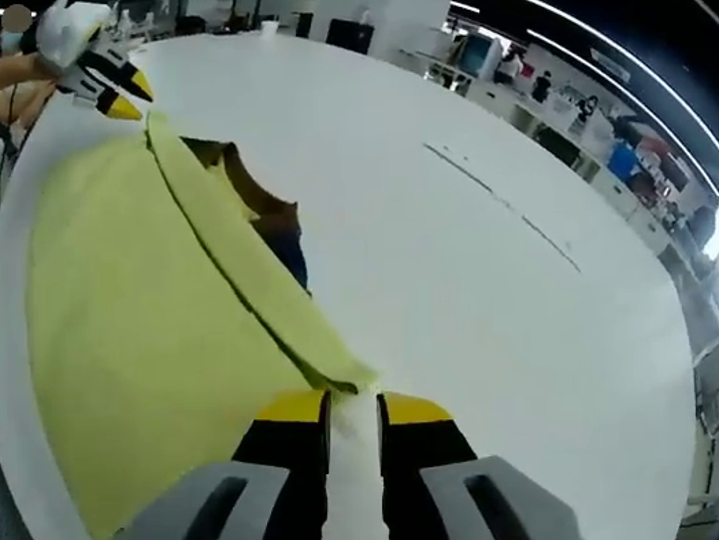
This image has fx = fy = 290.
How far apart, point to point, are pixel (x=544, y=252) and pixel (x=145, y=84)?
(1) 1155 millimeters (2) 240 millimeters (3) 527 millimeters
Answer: 3
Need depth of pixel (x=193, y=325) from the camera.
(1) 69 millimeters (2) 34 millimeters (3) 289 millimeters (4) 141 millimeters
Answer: 4
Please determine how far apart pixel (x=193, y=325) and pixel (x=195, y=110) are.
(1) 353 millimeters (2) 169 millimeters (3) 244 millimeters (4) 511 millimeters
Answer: 1
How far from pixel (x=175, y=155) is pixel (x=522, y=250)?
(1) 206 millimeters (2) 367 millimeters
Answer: 2
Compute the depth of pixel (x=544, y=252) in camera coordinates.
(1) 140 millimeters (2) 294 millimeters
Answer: 2
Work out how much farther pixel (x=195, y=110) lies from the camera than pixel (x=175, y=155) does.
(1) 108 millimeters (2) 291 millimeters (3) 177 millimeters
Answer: 1
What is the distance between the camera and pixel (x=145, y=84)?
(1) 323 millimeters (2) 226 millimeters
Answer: 2
